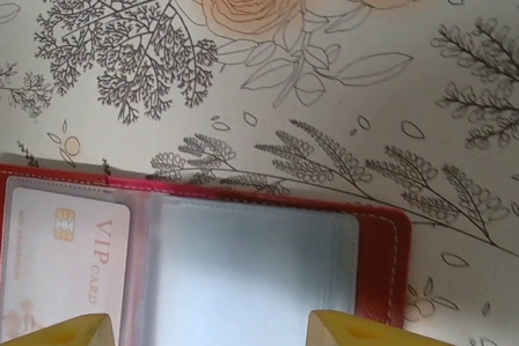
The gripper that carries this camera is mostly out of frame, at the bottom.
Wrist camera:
I want to know the distance between the gripper fingertips and the pale VIP card. Use mm. No need to be exact. Answer: About 92 mm.
Tell me how much farther the gripper must advance to line up with the card holder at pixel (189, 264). Use mm. No need to be exact. Answer: About 55 mm.
Is the closest approach of the TCP's axis to the card holder within 14 mm? (yes/no) Answer: No.
